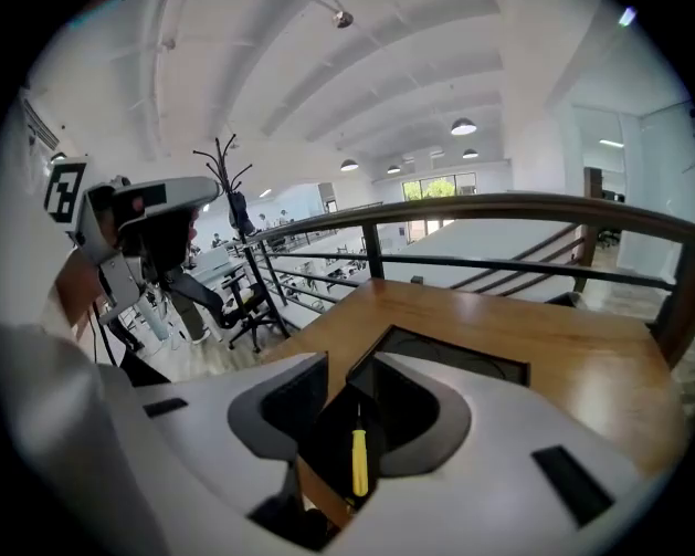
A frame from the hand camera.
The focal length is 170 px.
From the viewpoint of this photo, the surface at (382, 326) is 0.401 meters away.
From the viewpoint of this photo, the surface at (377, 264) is 0.821 meters away.
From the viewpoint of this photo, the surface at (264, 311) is 1.889 meters away.
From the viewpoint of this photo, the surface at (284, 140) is 4.361 meters away.
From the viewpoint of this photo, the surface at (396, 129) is 4.417 meters away.
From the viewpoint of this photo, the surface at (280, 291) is 2.092 meters away.
